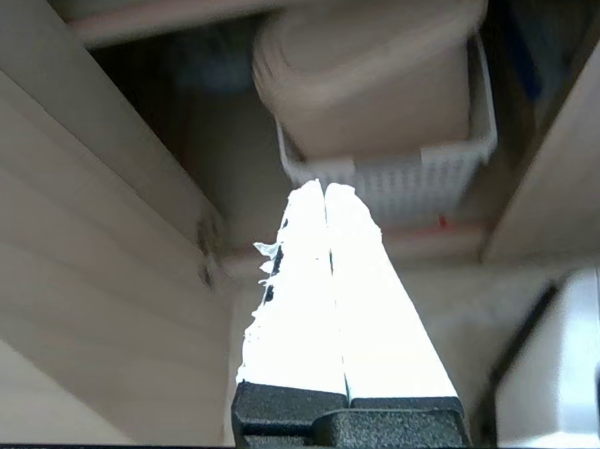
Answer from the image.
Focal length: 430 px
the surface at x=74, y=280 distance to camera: 13.6 inches
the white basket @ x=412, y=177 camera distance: 21.9 inches
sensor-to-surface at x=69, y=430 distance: 13.2 inches
